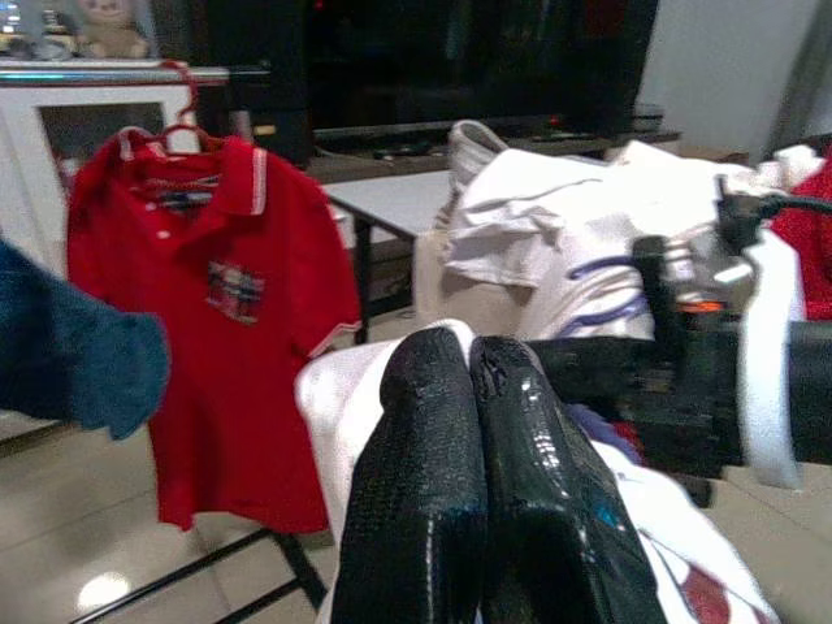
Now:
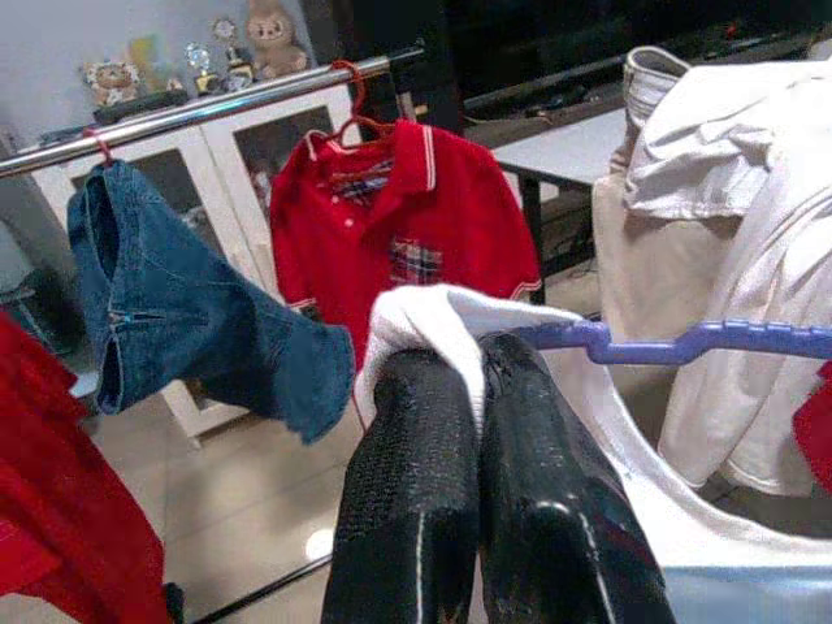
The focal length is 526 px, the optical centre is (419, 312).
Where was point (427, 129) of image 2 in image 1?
[260, 152]
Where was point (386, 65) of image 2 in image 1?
[225, 78]
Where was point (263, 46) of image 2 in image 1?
[94, 20]
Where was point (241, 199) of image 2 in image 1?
[38, 185]
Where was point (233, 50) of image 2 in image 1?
[53, 14]
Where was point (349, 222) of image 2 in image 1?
[162, 234]
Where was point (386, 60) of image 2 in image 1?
[226, 72]
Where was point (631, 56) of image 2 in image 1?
[457, 126]
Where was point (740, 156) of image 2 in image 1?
[537, 235]
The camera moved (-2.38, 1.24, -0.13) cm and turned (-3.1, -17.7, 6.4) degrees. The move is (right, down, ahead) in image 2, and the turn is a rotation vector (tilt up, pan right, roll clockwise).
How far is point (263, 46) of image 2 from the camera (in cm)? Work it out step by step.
In image 1: (94, 20)
Lens distortion: small
Corrected for the turn = (94, 20) rotated by (3.1, 17.7, -6.4) degrees = (255, 50)
Shift in x = 255 − 263 = -8 px, too small to triangulate
Depth by eye ≈ 132.0 cm
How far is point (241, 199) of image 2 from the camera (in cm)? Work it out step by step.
In image 1: (38, 185)
Lens distortion: small
Corrected for the turn = (38, 185) rotated by (3.1, 17.7, -6.4) degrees = (232, 205)
Shift in x = 232 − 241 = -9 px, too small to triangulate
Depth by eye ≈ 123.1 cm
